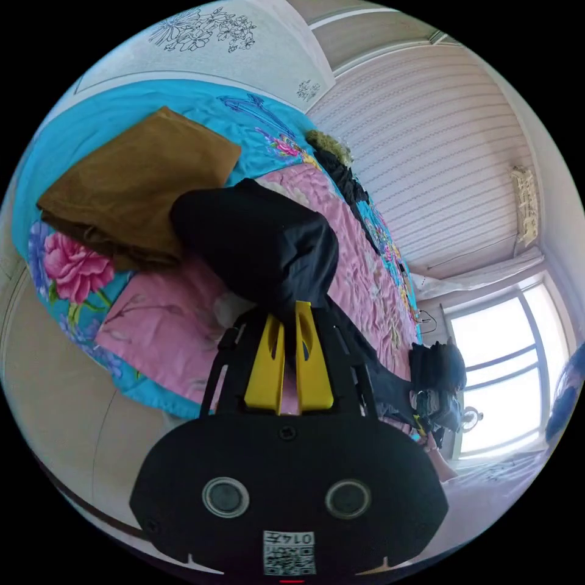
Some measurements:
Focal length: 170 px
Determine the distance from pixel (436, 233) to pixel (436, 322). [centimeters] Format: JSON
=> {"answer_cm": 125.7}
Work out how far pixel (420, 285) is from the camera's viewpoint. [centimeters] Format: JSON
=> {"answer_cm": 213.2}
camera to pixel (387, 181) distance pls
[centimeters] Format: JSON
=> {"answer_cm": 153.5}
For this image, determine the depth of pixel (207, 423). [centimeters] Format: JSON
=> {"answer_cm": 4.5}
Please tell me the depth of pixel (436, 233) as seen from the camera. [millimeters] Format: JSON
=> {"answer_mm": 1709}
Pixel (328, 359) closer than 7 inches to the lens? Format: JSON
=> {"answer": true}
